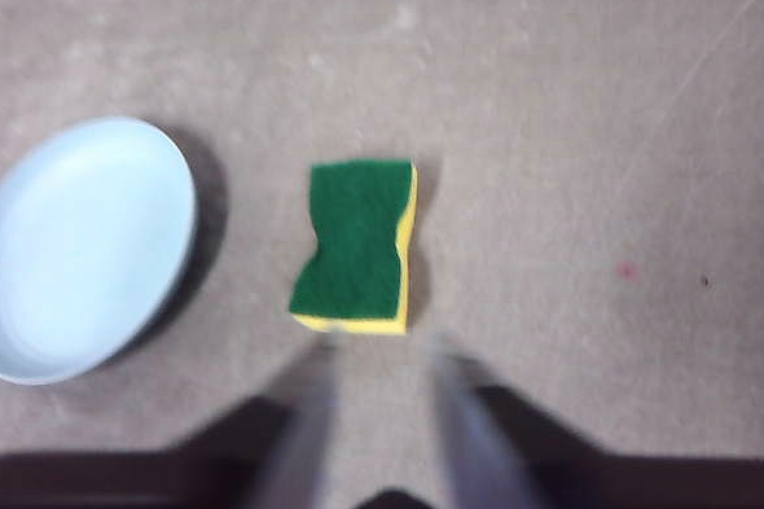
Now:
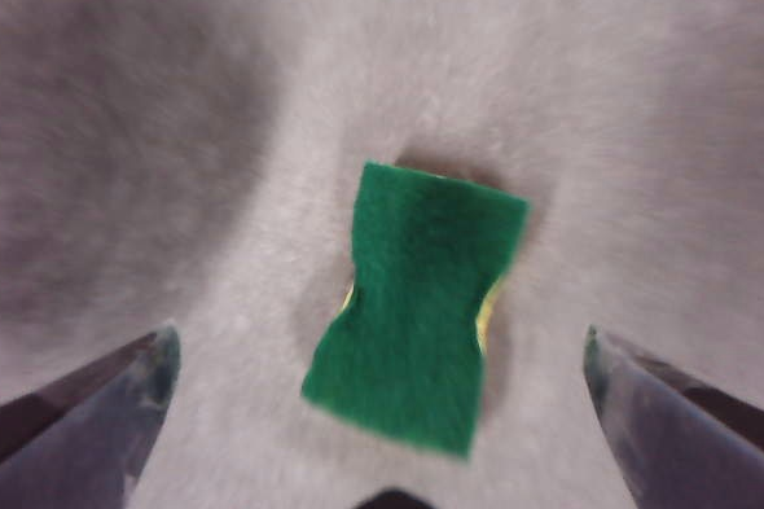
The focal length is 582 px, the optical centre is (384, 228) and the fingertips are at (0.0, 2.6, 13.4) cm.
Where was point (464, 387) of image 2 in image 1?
[388, 277]
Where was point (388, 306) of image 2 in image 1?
[335, 244]
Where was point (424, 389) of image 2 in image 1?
[363, 283]
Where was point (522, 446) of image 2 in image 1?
[444, 323]
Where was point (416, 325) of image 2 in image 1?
[354, 249]
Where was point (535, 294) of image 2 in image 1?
[440, 229]
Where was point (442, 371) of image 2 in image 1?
[373, 270]
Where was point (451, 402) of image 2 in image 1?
[380, 286]
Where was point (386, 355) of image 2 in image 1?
[337, 271]
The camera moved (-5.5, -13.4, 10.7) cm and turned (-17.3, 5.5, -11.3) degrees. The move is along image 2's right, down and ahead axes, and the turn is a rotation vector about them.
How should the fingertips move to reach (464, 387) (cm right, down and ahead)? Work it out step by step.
Same point in image 1: (388, 277)
Lens distortion: small
With the camera's turn undone = (388, 277) rotated by (17.3, -5.5, 11.3) degrees = (339, 94)
Shift in y = 94 - 387 = -293 px
Pixels from centre = 94 - 228 = -134 px
Depth = (focal length * move down - pixels from centre * move ahead) / shift = (582 * (-13.4) - (-134) * 10.7) / (-293) = (-7798.8 - (-1433.8)) / (-293) = -6365 / (-293) = 21.7 cm
Right of the camera = (x - centre x) * depth / focal length = (464 - 384) * 21.7 / 582 = 3.0 cm
Down from the camera = (y - centre y) * depth / focal length = (387 - 228) * 21.7 / 582 = 5.9 cm
From the fingertips = (right, down, depth) - fingertips = (3.0, 5.9, 21.7) - (0.0, 2.6, 13.4) = (3.0, 3.3, 8.3) cm
Would the fingertips close on that exact spot? no
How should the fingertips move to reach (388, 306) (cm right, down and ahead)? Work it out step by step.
Same point in image 1: (335, 244)
Lens distortion: small
With the camera's turn undone = (335, 244) rotated by (17.3, -5.5, 11.3) degrees = (291, 48)
Shift in y = 48 - 306 = -258 px
Pixels from centre = 48 - 228 = -180 px
Depth = (focal length * move down - pixels from centre * move ahead) / shift = (582 * (-13.4) - (-180) * 10.7) / (-258) = (-7798.8 - (-1926)) / (-258) = -5872.8 / (-258) = 22.8 cm
Right of the camera = (x - centre x) * depth / focal length = (388 - 384) * 22.8 / 582 = 0.2 cm
Down from the camera = (y - centre y) * depth / focal length = (306 - 228) * 22.8 / 582 = 3.1 cm
From the fingertips = (right, down, depth) - fingertips = (0.2, 3.1, 22.8) - (0.0, 2.6, 13.4) = (0.2, 0.5, 9.4) cm
Would the fingertips close on that exact spot? no
